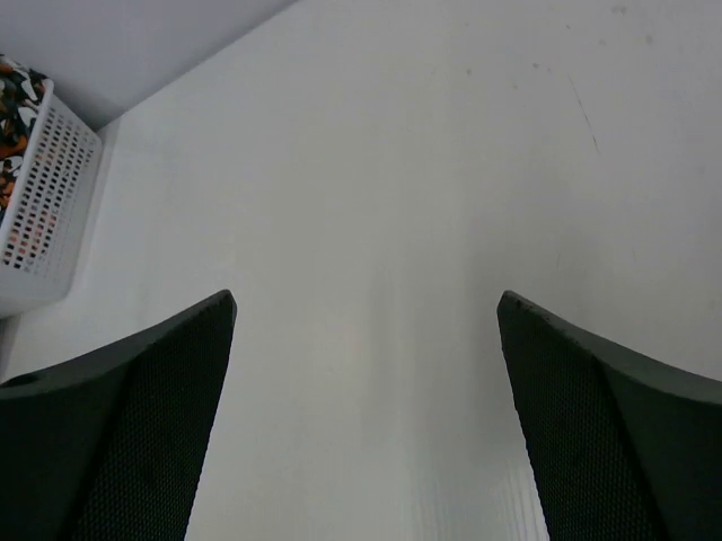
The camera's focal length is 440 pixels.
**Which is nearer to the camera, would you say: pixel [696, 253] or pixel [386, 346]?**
pixel [696, 253]

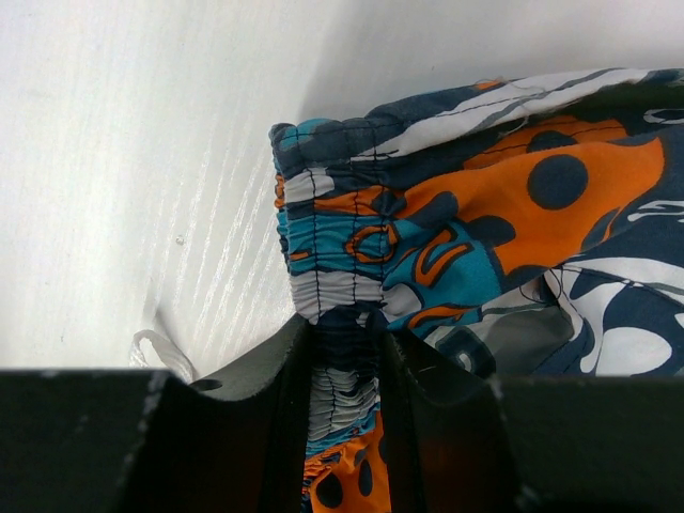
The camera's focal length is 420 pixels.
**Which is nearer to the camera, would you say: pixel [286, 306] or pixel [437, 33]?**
pixel [437, 33]

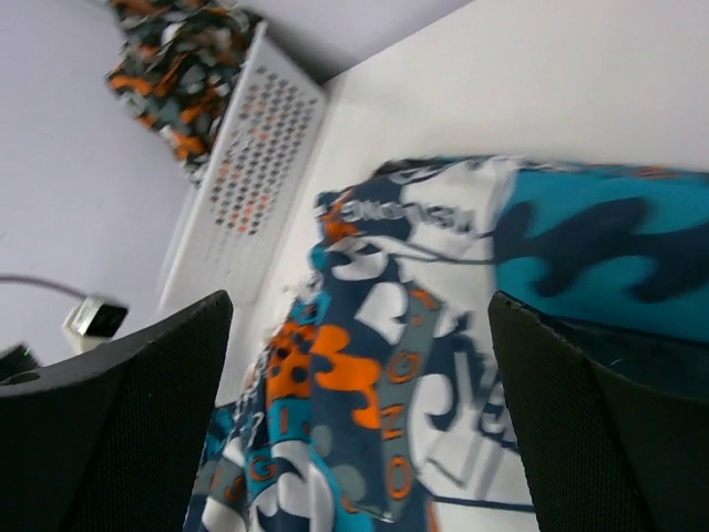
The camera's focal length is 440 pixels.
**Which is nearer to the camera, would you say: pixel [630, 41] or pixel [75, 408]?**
pixel [75, 408]

